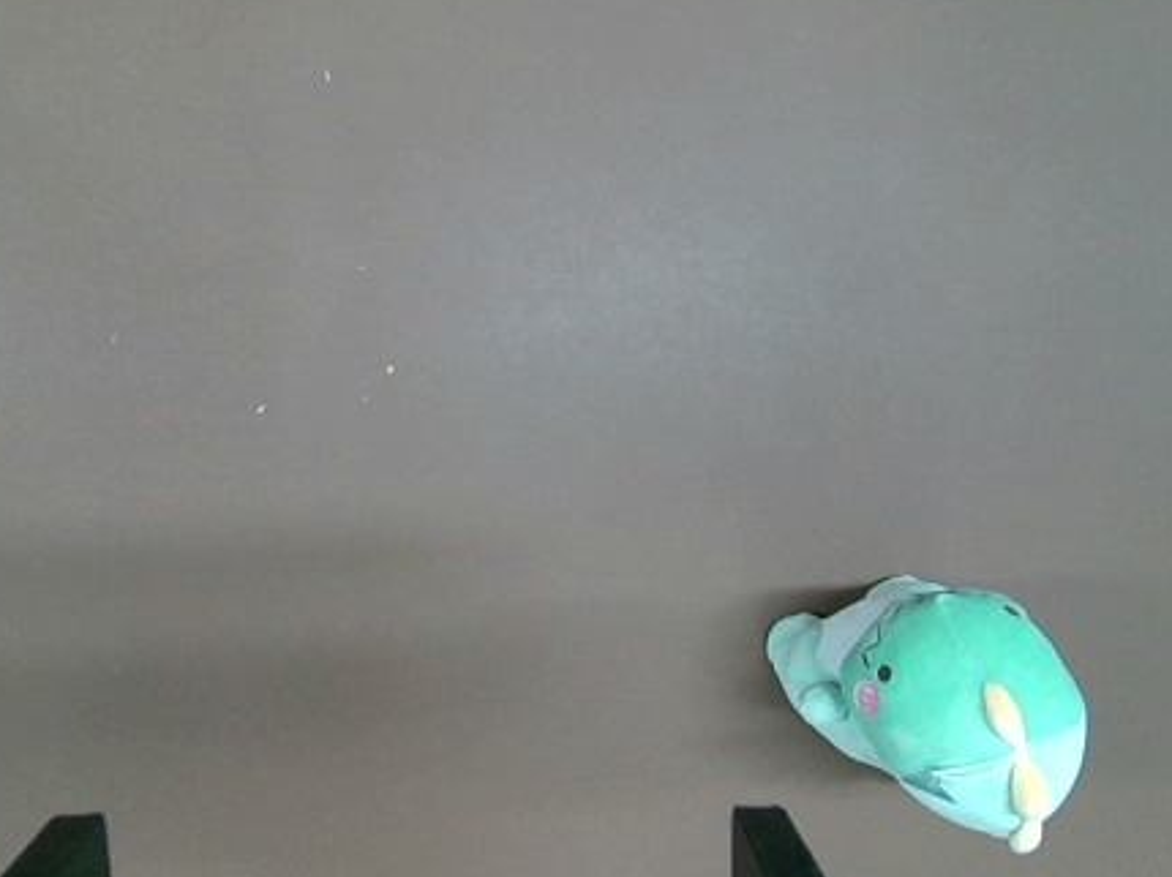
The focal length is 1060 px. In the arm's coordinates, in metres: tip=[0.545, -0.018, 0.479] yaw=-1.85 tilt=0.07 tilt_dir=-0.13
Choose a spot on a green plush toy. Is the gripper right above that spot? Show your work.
Green plush toy: pixel (941, 709)
Going straight down, the gripper lands at: (476, 509)
Error right in the picture ≈ 0.213 m
Error up in the picture ≈ -0.075 m
Picture right, in the arm's axes = (cos(yaw), sin(yaw)) = (cos(-1.85), sin(-1.85)) = (-0.276, -0.961)
Picture up, in the arm's axes = (-sin(yaw), cos(yaw)) = (0.961, -0.276)
Move = error right × picture right + error up × picture up = 0.213 × (-0.276, -0.961) + (-0.075) × (0.961, -0.276) = (-0.131, -0.184) m
Goal = tip + move = (0.545, -0.018) + (-0.131, -0.184) = (0.414, -0.202) m
Length of the move = √((-0.131)² + (-0.184)²) = 0.226 m
Lined up (within 0.02 m)? 0.226 ≥ 0.02, so no
